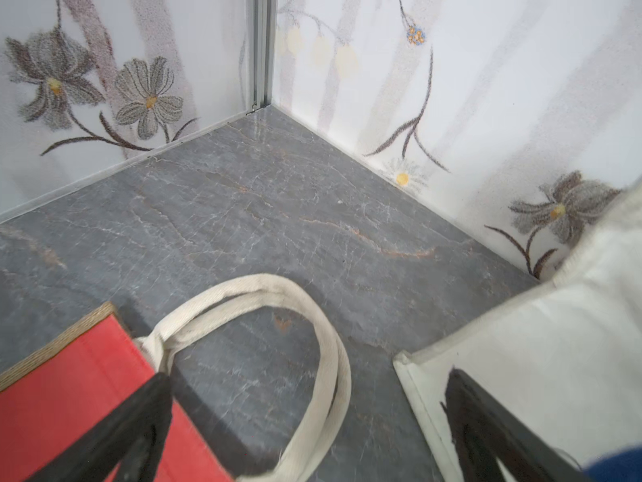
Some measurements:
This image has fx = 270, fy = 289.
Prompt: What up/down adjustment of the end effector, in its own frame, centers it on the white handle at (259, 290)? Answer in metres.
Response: You'd move 0.078 metres down.

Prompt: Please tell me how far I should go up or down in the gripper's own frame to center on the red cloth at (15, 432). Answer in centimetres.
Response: Shift 10.0 centimetres down.

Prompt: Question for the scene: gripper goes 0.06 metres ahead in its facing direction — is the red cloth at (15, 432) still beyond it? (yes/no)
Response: no

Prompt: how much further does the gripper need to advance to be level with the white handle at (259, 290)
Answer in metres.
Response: That'd be 0.156 metres.

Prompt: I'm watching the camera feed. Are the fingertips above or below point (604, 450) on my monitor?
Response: The fingertips appear above point (604, 450) in the photo.

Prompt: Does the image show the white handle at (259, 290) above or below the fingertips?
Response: The white handle at (259, 290) appears above the fingertips in the image.

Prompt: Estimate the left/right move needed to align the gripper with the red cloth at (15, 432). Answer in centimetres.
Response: Maybe 19.1 centimetres to the left.

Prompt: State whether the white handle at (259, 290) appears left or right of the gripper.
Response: The white handle at (259, 290)? left.

